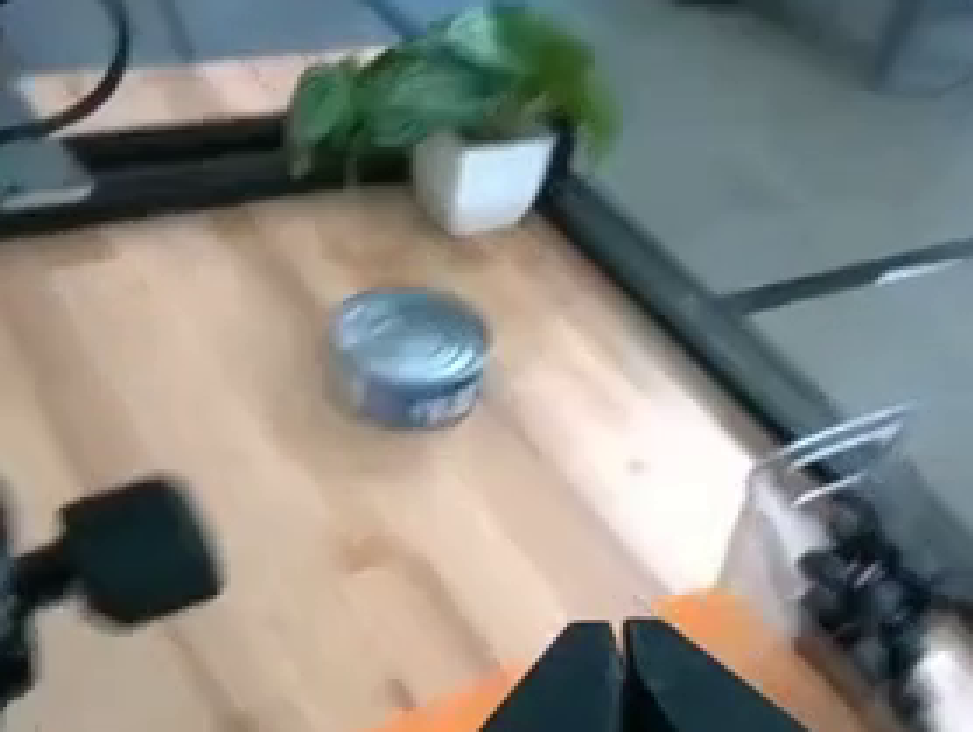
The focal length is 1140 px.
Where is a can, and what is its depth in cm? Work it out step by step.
Location: (411, 341)
Edge pixels: (337, 357), (484, 357)
Size in the image = 484 - 337 = 147 px
Real size ≈ 7.6 cm
Depth = focal length × real size / size in the image = 1140 × 7.6 / 147 = 58.9 cm
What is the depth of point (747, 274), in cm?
245.5
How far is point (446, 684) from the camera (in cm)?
48.7
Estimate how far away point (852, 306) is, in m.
2.461
